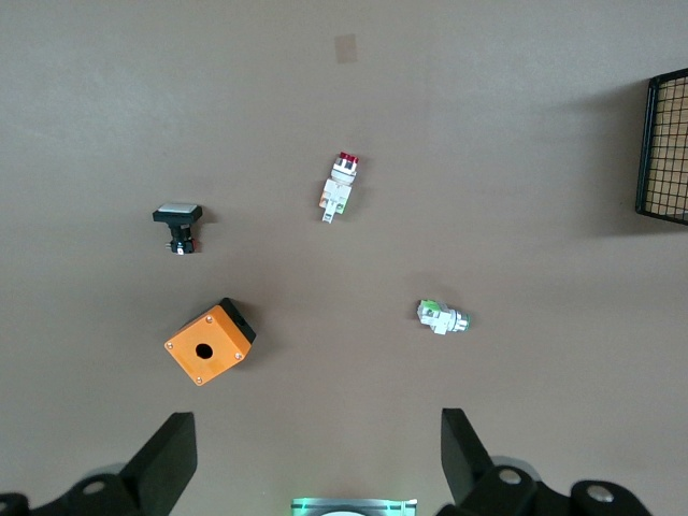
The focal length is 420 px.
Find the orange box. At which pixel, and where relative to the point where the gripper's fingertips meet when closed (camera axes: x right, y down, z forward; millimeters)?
(209,343), offset (-160, 38, 349)

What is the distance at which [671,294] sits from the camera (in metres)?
0.540

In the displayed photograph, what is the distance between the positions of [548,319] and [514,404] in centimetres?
13.7

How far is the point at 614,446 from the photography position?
1.996ft

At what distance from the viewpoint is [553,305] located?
550 millimetres

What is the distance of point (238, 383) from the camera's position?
60.3cm

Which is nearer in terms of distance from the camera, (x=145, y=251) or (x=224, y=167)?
(x=224, y=167)

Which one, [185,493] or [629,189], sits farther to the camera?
[185,493]

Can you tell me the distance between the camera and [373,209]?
1.718ft

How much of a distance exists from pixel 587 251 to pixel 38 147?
70.6 centimetres

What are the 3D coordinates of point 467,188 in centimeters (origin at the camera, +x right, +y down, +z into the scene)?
(14.7, -9.1, 51.2)

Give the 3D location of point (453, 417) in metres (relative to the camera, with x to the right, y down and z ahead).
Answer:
(0.036, 0.052, 0.140)

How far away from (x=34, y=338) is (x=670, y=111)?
2.858 ft

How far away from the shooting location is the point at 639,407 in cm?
58.9

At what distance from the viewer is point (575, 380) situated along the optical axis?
22.83 inches

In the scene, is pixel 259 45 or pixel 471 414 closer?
pixel 259 45

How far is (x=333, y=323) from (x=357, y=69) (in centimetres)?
32.0

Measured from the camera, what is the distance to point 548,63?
470 millimetres
